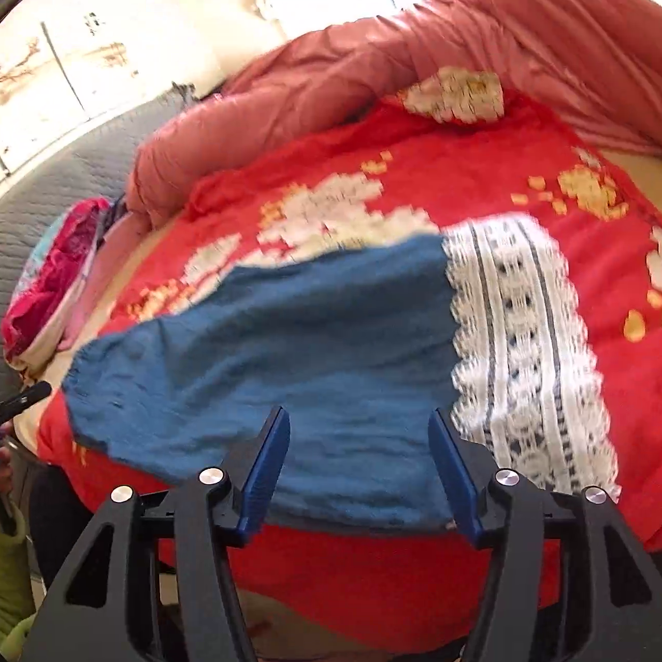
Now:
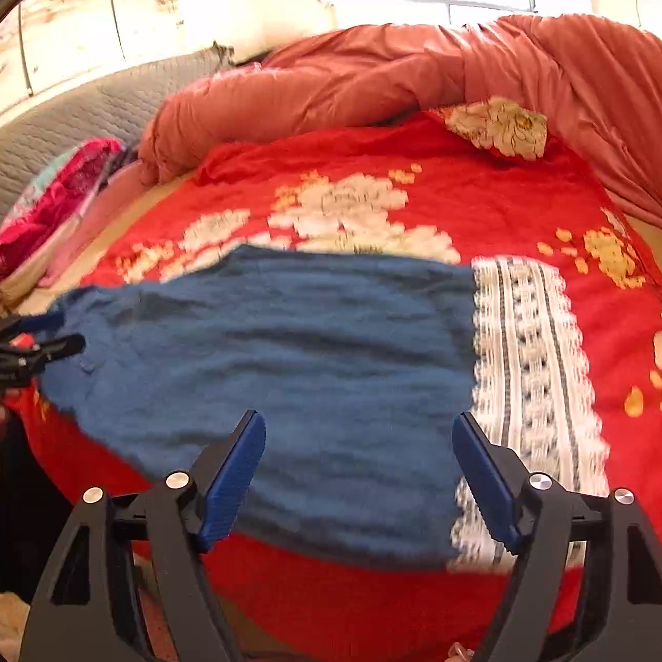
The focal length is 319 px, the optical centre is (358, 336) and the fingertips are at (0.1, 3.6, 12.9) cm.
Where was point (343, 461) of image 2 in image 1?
[343, 440]
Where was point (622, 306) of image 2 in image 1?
[607, 236]
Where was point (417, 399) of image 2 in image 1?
[405, 370]
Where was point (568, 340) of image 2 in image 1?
[553, 269]
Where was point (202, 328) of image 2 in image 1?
[208, 349]
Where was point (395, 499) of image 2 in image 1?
[394, 468]
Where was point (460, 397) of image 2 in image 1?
[444, 358]
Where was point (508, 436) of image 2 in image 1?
[494, 390]
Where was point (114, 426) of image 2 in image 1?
[141, 446]
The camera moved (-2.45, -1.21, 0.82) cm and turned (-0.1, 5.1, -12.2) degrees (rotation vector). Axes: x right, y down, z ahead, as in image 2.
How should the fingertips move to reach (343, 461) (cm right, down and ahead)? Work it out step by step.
Same point in image 1: (343, 440)
Lens distortion: small
With the camera's turn undone = (343, 440) rotated by (0.1, -5.1, 12.2) degrees = (293, 432)
Parallax in x = 293 - 343 = -50 px
Pixels from centre = 293 - 358 = -65 px
Depth = (focal length · move right - pixels from centre · move ahead) / parallax = (319 · (-2.45) - (-65) · 0.82) / (-50) = (-781.55 - (-53.3)) / (-50) = -728.25 / (-50) = 14.6 cm
Right of the camera ≈ -0.7 cm
Down from the camera ≈ 6.0 cm
From the fingertips = (right, down, depth) - fingertips = (-0.7, 6.0, 14.6) - (0.1, 3.6, 12.9) = (-0.8, 2.4, 1.7) cm
Between the fingers? no
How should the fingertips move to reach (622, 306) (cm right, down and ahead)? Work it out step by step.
Same point in image 1: (607, 236)
Lens distortion: too large to triangulate
Estimated depth ≈ 19.1 cm
Right of the camera ≈ 21.3 cm
Down from the camera ≈ -2.4 cm
From the fingertips = (right, down, depth) - fingertips = (21.3, -2.4, 19.1) - (0.1, 3.6, 12.9) = (21.2, -6.0, 6.2) cm
Between the fingers? no
